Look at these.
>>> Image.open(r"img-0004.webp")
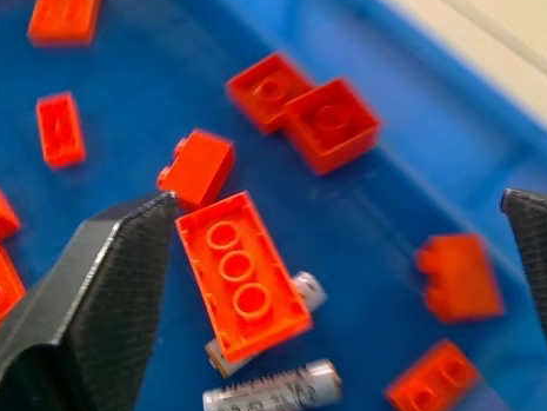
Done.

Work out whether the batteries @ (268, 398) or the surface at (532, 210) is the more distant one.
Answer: The batteries @ (268, 398)
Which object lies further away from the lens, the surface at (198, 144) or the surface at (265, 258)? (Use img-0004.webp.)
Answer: The surface at (198, 144)
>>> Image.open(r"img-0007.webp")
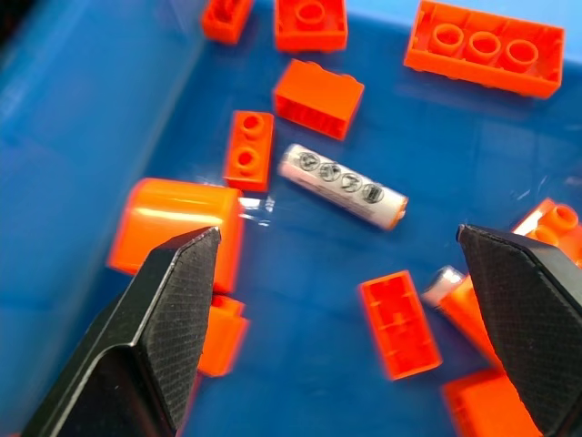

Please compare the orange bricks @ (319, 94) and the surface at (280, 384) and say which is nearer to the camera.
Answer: The surface at (280, 384)
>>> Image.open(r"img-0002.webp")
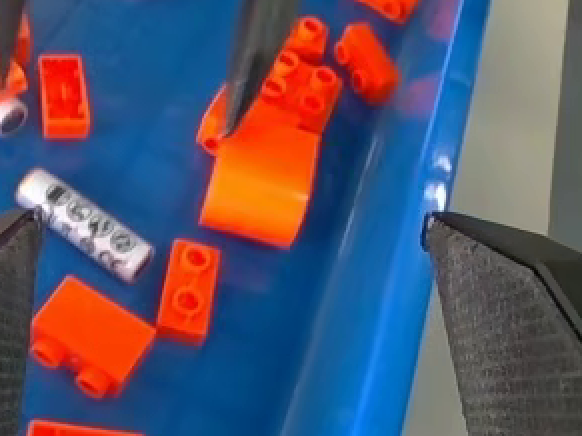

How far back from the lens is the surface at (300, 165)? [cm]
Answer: About 24.3 cm
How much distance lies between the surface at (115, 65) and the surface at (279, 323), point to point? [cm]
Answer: About 11.2 cm
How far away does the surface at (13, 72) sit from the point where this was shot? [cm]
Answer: About 23.8 cm
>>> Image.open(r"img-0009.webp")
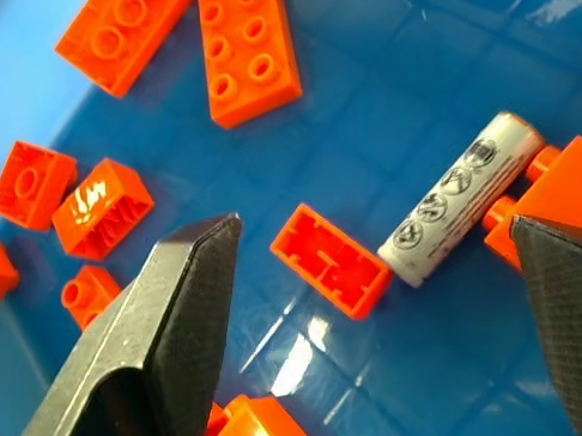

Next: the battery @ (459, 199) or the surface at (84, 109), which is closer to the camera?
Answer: The battery @ (459, 199)
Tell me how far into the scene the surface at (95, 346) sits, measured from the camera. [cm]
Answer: About 6.2 cm
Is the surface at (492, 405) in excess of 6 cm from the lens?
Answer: Yes
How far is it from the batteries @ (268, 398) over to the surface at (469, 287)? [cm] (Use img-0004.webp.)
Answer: About 8.3 cm
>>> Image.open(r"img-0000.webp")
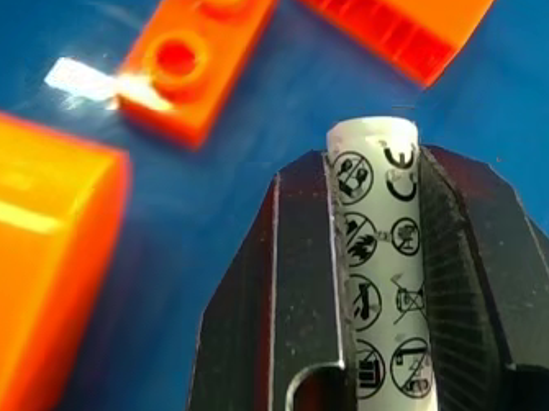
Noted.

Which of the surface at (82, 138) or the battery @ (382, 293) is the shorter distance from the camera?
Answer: The battery @ (382, 293)
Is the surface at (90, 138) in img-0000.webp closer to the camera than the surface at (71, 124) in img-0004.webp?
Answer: Yes
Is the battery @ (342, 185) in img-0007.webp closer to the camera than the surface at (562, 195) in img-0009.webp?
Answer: No
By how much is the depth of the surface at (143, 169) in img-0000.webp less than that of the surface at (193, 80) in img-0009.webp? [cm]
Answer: 7.0 cm
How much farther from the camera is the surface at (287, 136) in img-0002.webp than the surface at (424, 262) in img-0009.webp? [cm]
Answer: 12.6 cm
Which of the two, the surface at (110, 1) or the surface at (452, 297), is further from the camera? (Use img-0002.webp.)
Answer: The surface at (110, 1)
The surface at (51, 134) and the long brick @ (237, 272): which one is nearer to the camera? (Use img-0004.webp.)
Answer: The long brick @ (237, 272)
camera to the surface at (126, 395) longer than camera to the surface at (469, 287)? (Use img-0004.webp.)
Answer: No
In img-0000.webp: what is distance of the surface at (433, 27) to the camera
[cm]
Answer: About 10.7 cm
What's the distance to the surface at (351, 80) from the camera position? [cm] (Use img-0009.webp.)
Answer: About 15.1 cm
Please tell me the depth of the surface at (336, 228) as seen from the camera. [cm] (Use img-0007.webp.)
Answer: About 15.0 cm
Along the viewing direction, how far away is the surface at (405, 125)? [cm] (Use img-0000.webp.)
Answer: About 9.7 cm
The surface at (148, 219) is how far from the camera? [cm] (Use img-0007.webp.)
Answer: About 11.7 cm
